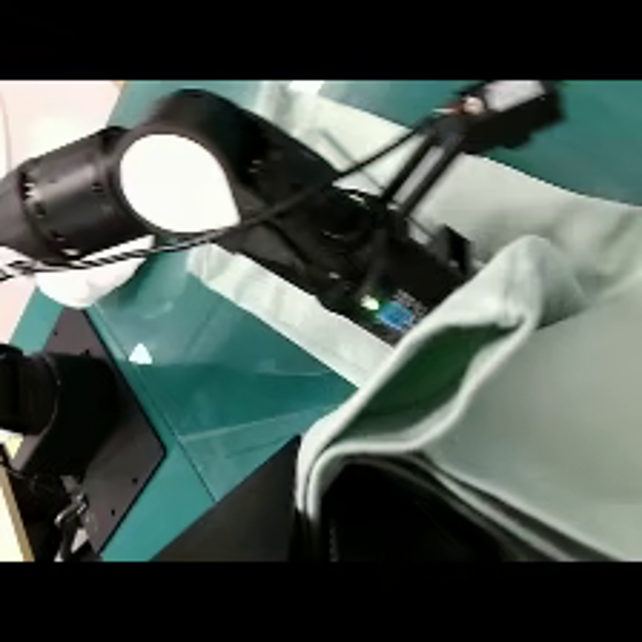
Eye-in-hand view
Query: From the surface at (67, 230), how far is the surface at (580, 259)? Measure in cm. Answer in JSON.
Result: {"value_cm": 31.0}
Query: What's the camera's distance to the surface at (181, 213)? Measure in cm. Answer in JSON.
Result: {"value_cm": 34.6}
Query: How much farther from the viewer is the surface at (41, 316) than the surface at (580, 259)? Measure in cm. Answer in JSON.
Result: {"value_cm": 49.9}
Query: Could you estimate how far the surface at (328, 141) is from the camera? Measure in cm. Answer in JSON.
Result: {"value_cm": 56.6}
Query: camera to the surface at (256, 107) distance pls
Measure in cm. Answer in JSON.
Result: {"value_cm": 63.1}
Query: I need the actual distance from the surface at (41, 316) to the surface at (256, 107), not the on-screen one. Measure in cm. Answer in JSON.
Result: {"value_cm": 45.0}
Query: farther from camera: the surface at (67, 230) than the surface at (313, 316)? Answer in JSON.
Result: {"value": false}
